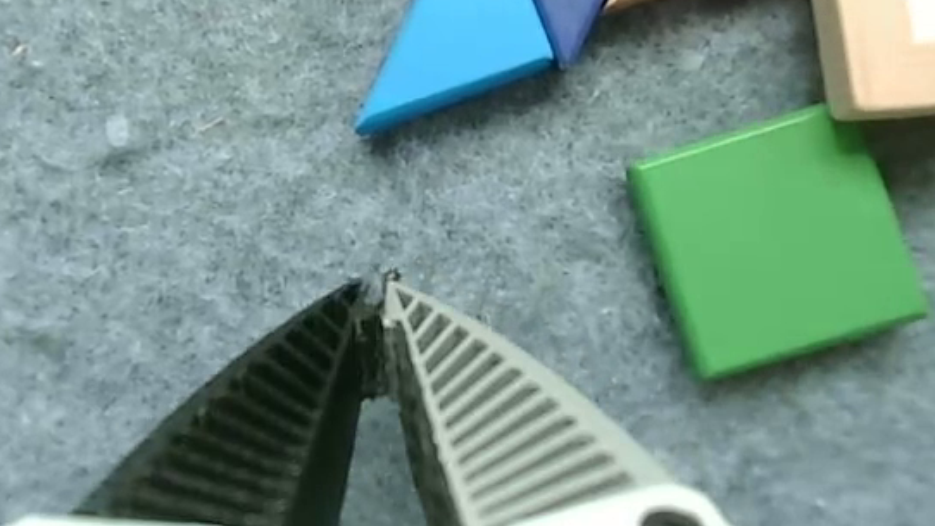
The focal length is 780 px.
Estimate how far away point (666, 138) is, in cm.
13.0
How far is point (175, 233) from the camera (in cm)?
13.8
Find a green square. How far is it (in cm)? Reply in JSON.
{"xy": [768, 219], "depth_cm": 11.8}
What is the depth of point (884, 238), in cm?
11.7
